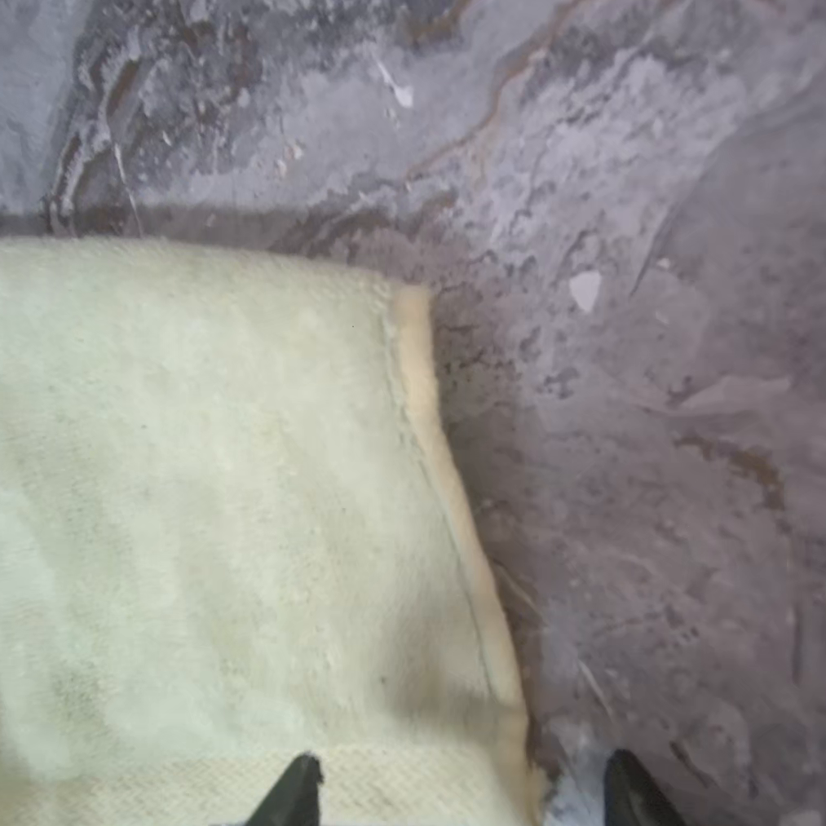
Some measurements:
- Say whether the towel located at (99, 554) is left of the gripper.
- yes
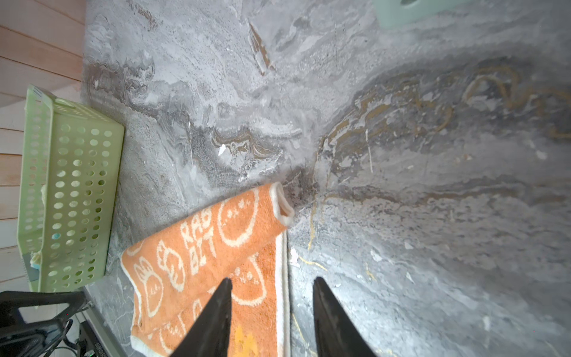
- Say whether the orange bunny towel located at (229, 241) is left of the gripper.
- yes
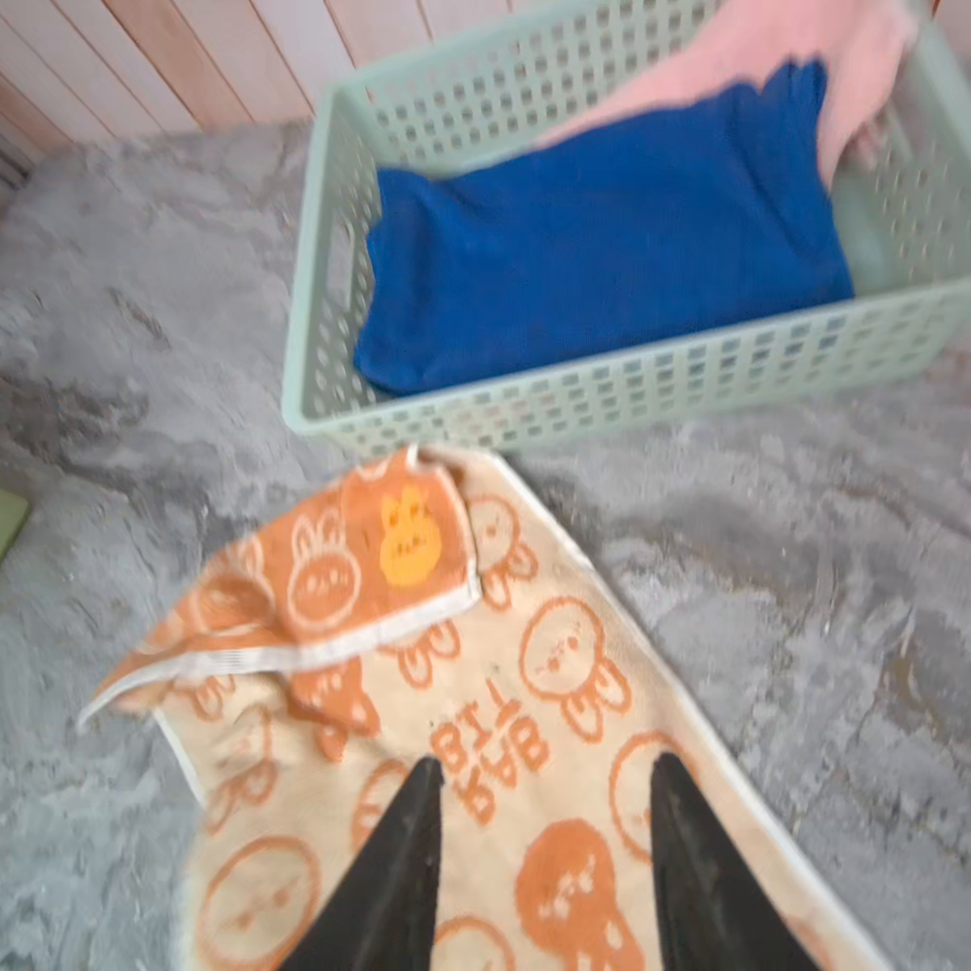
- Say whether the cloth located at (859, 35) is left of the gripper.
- no
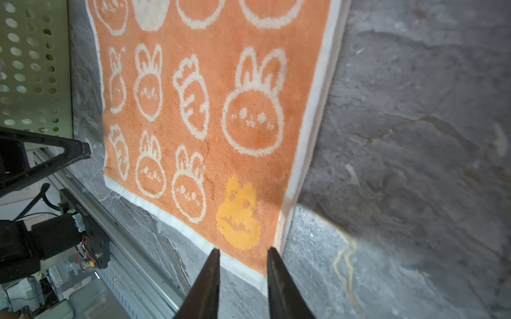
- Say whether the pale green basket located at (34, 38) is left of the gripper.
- yes
